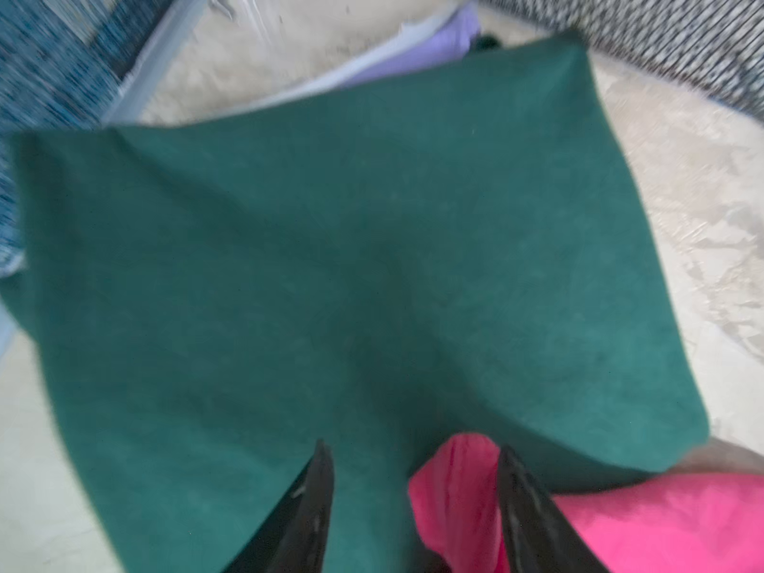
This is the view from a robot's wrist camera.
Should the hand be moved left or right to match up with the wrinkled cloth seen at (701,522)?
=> I'm going with right.
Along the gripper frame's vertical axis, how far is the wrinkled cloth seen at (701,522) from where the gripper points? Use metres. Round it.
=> About 0.08 m down.
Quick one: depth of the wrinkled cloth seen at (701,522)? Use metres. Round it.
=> Maybe 0.15 m.
